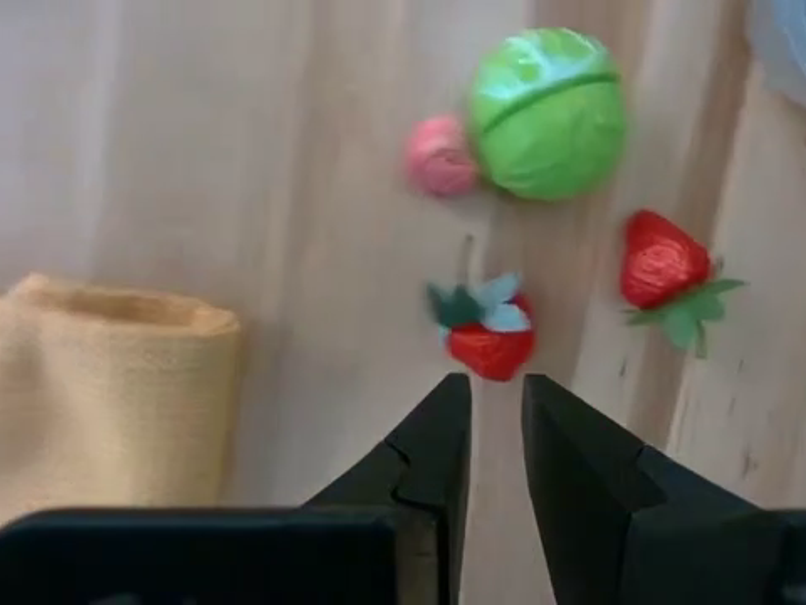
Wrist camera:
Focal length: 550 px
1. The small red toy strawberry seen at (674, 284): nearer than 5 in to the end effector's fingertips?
Yes.
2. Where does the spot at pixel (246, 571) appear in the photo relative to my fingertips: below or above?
Below.
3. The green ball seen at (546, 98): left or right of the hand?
right
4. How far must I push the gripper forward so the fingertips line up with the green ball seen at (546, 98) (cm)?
6.8
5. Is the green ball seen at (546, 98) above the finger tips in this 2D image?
Yes.
